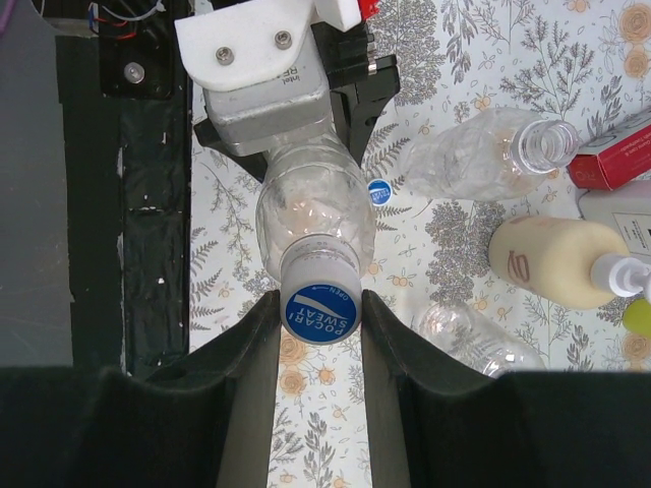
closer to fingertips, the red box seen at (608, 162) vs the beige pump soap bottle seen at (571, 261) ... The beige pump soap bottle.
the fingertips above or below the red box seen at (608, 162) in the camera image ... Below.
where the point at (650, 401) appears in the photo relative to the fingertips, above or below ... Below.
